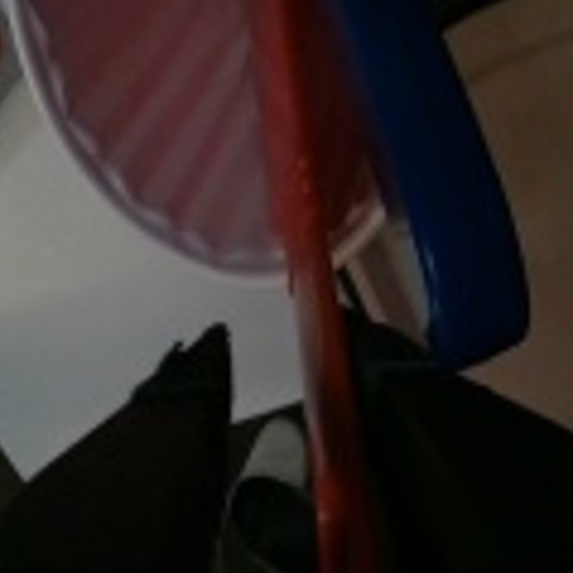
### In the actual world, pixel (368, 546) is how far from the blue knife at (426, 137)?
~0.046 m

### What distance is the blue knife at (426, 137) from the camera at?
0.115 m from the camera.

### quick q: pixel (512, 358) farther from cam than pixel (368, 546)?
Yep

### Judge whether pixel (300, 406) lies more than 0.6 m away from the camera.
Nope

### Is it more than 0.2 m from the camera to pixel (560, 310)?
Yep

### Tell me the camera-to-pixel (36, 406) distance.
Around 0.418 m.

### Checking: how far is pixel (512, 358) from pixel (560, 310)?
~0.025 m

